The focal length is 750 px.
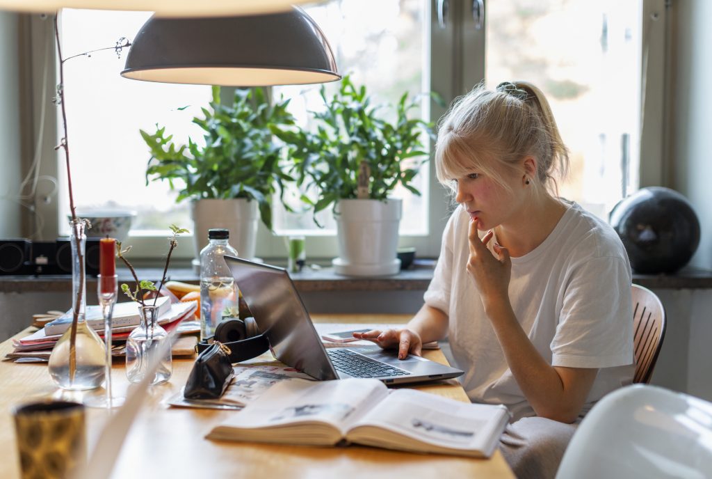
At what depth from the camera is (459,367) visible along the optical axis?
1809 mm

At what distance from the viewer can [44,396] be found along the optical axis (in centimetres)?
125

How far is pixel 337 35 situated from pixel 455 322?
1308mm

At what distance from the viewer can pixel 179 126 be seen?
102 inches

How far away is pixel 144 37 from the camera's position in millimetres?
1339

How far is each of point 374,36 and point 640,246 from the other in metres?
1.15

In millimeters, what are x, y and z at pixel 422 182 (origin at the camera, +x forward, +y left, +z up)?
(2750, -243, 208)

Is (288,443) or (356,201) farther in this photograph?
(356,201)

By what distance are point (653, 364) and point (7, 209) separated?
213 centimetres

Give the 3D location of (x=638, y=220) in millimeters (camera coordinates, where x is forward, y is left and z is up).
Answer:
(2355, -888, 60)

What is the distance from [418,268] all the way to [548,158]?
3.42 feet

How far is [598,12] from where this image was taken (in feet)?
8.76

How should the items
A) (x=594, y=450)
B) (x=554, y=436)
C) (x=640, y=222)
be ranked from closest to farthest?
1. (x=594, y=450)
2. (x=554, y=436)
3. (x=640, y=222)

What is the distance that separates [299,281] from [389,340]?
842mm

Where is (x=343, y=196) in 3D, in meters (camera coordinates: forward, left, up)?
(2.46, 0.04, 0.14)

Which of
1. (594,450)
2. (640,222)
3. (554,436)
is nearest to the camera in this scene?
(594,450)

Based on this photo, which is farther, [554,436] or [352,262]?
[352,262]

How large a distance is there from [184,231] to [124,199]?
1.31 m

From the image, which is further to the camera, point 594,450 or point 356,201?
point 356,201

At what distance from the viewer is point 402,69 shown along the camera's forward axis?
269cm

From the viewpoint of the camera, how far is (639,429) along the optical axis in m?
0.89

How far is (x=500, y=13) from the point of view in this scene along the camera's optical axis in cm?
266

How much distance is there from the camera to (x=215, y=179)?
2432mm
